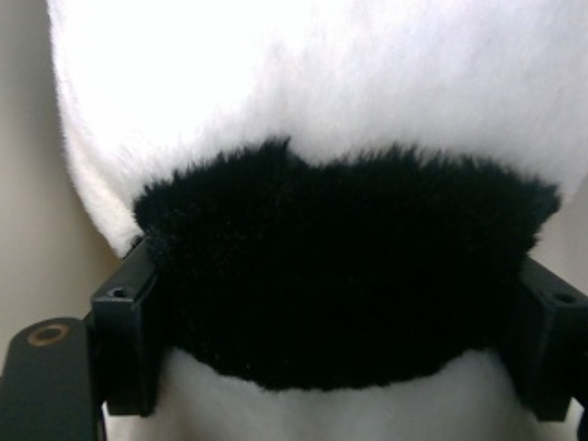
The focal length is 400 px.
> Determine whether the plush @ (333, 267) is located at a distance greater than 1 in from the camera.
Yes
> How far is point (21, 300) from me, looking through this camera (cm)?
Around 19.1 cm
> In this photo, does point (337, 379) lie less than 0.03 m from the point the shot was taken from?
No
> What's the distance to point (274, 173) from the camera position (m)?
Around 0.065 m
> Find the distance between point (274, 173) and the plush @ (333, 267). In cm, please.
Around 1.9 cm
